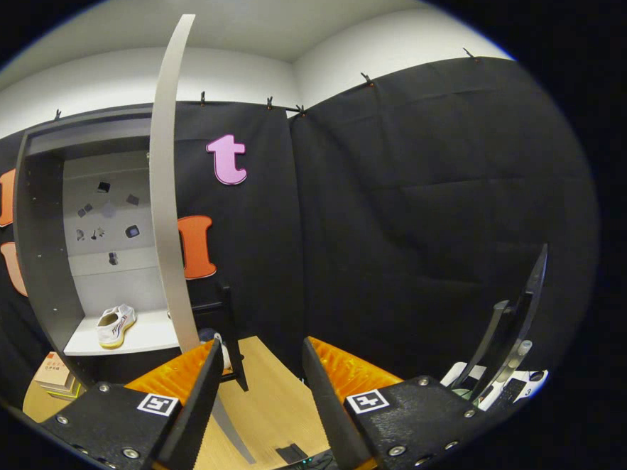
Q: So how far away from us is the spot at x=130, y=367 in this picture? Roughly is fine.
A: 17 inches
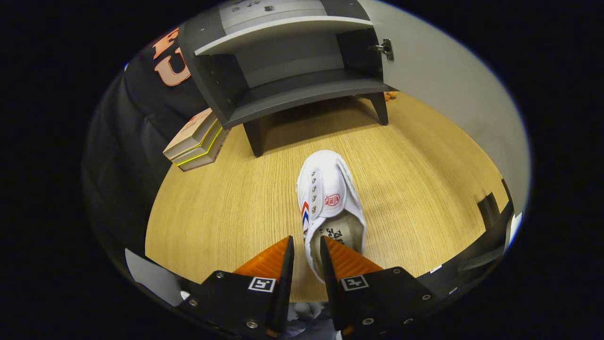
Q: So how far away from us is the spot at x=177, y=181 in this picture? Roughly is fine.
A: 15 inches
